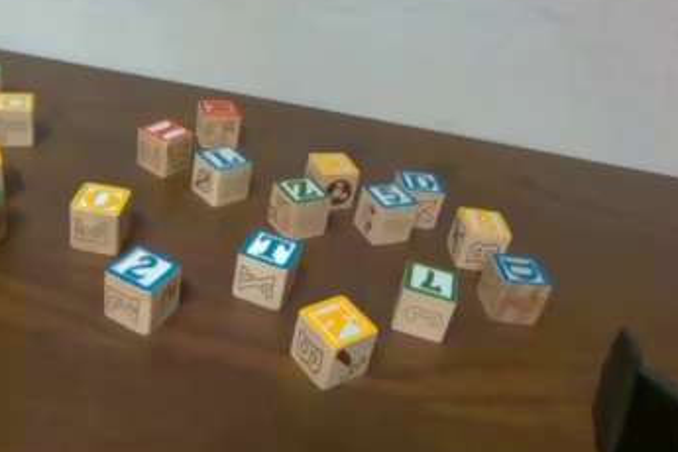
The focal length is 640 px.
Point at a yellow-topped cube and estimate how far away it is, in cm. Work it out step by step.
Location: (101, 217)
Opposite edges: (97, 251), (102, 185)
Apparent size = √((102 − 97)² + (251 − 185)²) = 66 px
Real size ≈ 4.0 cm
Distance from the camera = focal length × real size / apparent size = 640 × 4.0 / 66 = 38.8 cm
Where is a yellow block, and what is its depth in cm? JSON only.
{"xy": [340, 323], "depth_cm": 31.3}
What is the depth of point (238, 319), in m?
0.35
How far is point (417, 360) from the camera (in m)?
0.34
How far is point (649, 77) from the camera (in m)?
0.56
